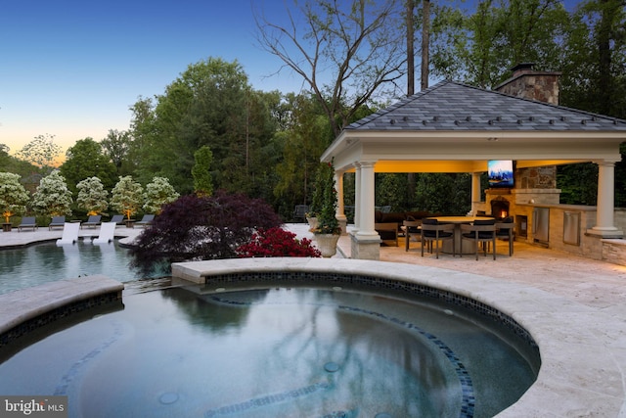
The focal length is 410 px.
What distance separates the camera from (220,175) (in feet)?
92.5

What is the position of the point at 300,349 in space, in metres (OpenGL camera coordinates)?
(-0.14, -1.59, -4.65)

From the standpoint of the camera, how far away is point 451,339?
4887 millimetres

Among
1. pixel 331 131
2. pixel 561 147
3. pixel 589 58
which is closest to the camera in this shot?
pixel 561 147

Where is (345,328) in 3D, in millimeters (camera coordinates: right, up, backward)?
(428, -1560, -5395)

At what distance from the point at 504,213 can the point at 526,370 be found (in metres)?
9.55

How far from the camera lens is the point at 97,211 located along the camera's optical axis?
24.7 metres

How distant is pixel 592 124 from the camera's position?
8.97m

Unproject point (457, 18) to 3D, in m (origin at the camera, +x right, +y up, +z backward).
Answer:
(8.28, 10.95, -23.69)

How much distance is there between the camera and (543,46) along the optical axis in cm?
2134

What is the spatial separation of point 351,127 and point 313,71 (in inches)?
594

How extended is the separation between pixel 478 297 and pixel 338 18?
19.4m

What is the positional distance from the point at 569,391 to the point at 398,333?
7.81ft

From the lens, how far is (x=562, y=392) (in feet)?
9.54

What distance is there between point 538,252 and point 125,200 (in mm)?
22017

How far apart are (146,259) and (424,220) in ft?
21.7

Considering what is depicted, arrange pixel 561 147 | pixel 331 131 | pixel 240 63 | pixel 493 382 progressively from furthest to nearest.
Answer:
1. pixel 240 63
2. pixel 331 131
3. pixel 561 147
4. pixel 493 382

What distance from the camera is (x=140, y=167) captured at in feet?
132

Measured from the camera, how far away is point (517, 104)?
1016 centimetres

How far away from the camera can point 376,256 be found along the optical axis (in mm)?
9055

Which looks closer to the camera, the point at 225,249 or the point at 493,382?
the point at 493,382

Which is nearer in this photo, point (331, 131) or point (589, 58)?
point (589, 58)

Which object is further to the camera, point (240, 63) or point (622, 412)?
point (240, 63)
